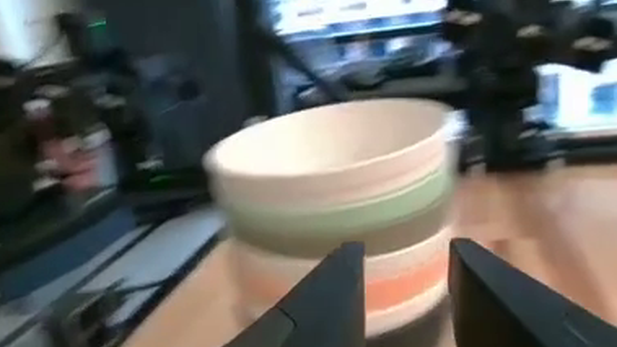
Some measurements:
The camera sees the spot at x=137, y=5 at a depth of 3276 mm.
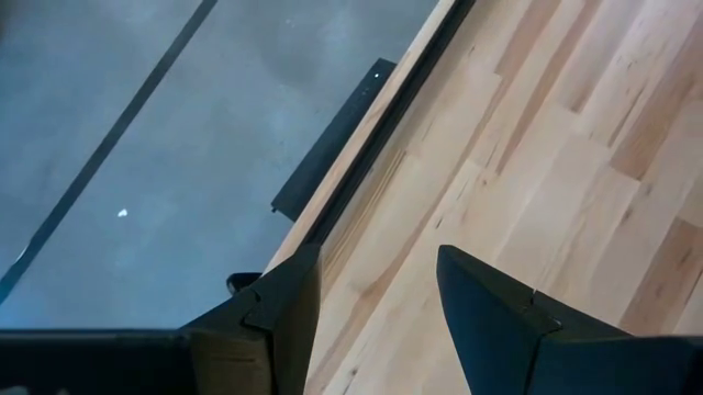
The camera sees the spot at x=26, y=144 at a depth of 1672 mm.
